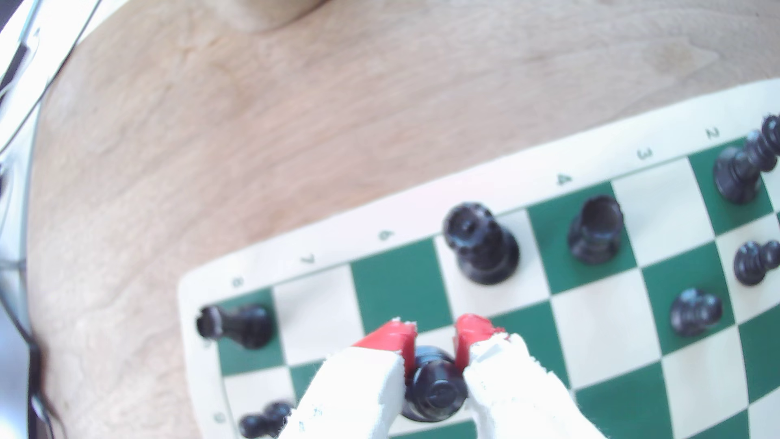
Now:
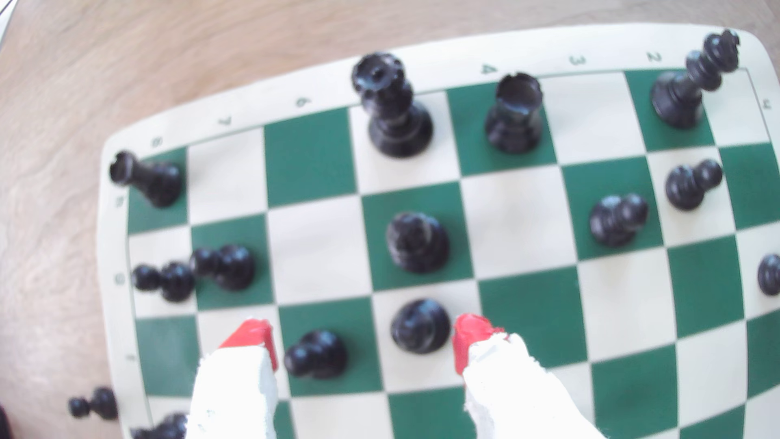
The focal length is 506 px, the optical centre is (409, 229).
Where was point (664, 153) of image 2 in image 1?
[730, 233]
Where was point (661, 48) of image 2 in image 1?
[718, 122]
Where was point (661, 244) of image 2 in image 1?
[732, 323]
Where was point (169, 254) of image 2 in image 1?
[270, 395]
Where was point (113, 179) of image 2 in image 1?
[202, 333]
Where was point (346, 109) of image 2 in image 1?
[432, 239]
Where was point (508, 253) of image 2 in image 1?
[600, 360]
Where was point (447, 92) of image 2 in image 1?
[528, 209]
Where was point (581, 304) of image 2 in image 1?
[667, 392]
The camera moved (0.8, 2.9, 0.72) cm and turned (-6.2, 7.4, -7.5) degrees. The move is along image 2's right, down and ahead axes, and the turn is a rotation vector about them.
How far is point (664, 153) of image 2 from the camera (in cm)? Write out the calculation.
Same point in image 1: (730, 233)
Lens distortion: too large to triangulate
Estimated depth ≈ 17.3 cm
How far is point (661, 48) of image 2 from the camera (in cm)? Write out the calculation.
Same point in image 1: (718, 122)
Lens distortion: too large to triangulate
Estimated depth ≈ 17.9 cm
